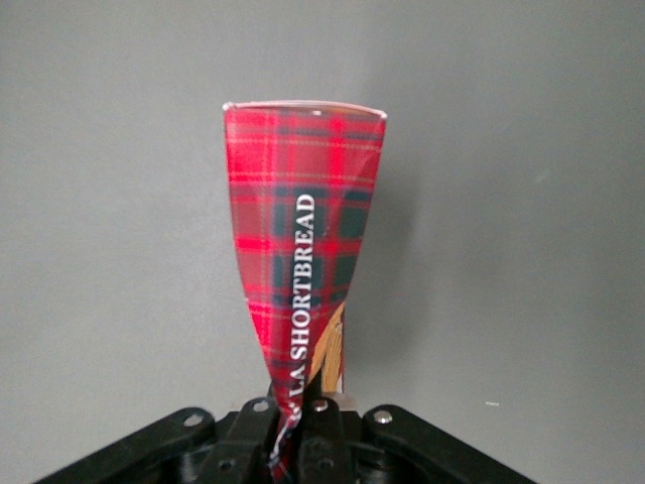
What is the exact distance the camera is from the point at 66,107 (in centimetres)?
32.0

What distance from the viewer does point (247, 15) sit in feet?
1.034

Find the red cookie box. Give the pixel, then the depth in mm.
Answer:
(302,232), 101 mm

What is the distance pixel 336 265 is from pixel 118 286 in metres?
0.296

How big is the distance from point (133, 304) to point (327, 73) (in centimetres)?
25.7

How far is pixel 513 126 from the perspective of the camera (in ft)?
1.089

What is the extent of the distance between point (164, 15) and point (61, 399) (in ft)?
1.117

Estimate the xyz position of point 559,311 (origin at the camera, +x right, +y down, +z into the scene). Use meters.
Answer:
(0.214, 0.058, 0.354)

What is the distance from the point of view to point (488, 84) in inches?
12.87

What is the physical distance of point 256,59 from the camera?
1.049 ft

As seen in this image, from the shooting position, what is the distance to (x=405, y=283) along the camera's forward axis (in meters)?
0.346

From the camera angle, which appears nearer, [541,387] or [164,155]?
[164,155]

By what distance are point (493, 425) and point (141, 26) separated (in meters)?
0.465

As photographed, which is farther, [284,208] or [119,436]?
[119,436]

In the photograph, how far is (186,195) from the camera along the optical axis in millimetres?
332

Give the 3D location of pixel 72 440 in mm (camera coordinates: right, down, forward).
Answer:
(-227, 173, 349)

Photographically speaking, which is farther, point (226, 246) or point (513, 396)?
point (513, 396)

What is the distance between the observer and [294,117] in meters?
0.097
